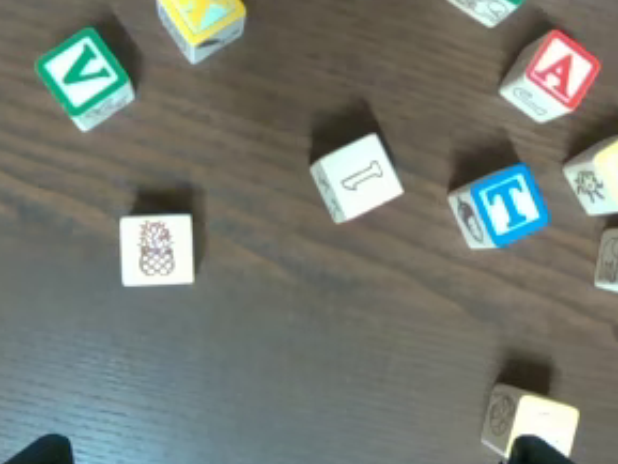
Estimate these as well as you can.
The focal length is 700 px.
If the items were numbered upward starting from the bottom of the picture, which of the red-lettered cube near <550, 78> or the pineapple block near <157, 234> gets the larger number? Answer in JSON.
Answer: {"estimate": "the red-lettered cube"}
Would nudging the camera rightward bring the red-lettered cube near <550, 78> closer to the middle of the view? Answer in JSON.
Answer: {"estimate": "yes"}
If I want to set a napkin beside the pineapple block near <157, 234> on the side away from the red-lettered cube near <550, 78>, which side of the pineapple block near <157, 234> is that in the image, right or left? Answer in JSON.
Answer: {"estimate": "left"}
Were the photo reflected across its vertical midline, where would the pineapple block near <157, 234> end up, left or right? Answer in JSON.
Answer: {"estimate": "right"}
